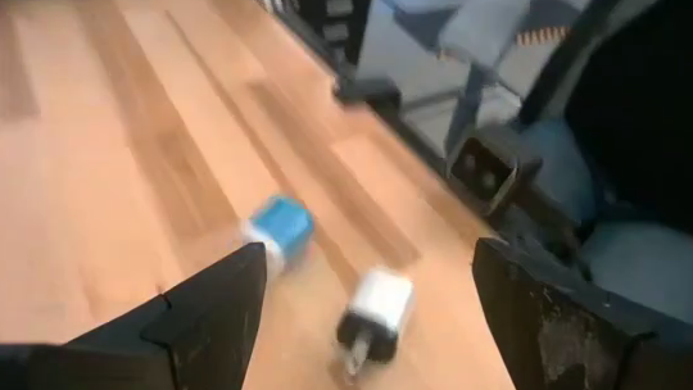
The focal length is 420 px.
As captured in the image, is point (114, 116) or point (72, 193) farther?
point (114, 116)

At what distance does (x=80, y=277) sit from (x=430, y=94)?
1728 millimetres

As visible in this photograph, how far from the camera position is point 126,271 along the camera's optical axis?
22.4cm

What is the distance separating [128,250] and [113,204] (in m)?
0.038

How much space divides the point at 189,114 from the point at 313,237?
14.8 centimetres

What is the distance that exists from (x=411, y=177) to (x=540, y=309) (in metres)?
0.229

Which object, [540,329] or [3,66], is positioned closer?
[540,329]

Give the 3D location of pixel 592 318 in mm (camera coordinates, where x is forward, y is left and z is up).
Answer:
(66, -39, -20)

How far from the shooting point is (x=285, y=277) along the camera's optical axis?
0.236m

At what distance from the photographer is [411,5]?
7.924ft

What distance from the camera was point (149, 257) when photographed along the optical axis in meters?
0.232

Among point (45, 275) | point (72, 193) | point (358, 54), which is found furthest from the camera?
point (358, 54)

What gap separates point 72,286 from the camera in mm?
214

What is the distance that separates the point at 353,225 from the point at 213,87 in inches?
7.01

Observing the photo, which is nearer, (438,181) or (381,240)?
(381,240)

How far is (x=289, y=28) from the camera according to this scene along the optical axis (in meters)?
0.431

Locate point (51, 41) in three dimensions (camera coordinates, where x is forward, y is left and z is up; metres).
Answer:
(0.359, 0.263, 0.137)

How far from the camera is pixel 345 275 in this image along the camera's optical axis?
243 mm

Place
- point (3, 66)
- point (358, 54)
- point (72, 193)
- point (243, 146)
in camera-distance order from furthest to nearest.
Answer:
point (358, 54)
point (3, 66)
point (243, 146)
point (72, 193)

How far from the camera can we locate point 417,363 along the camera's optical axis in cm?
21.4

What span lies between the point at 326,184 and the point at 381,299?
109mm

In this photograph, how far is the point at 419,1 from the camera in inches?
97.38

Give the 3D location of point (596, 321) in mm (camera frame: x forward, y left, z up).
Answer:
(66, -39, -20)
